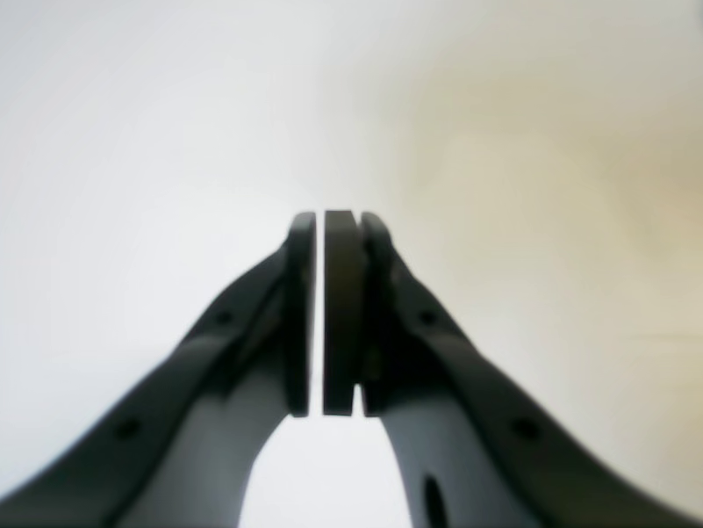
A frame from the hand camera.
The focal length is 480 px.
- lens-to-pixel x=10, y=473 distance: 0.178 meters
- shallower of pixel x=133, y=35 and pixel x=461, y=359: pixel x=461, y=359
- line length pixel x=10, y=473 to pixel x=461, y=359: 0.194 meters
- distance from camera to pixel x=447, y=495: 0.072 meters
